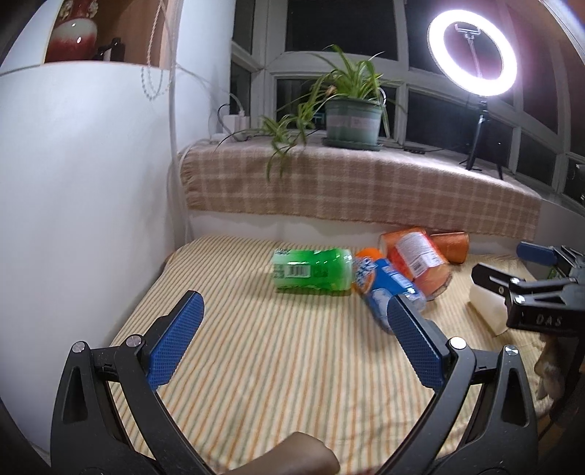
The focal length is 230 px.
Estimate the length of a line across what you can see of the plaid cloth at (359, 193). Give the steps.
Actual size ≈ 13.8 cm
Opposite edges: (357, 221), (364, 150)
Size in pixels = √((364 − 357)² + (221 − 150)²) = 71 px
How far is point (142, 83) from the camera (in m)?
0.279
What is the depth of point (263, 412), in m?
0.170
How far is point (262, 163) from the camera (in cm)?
41.1
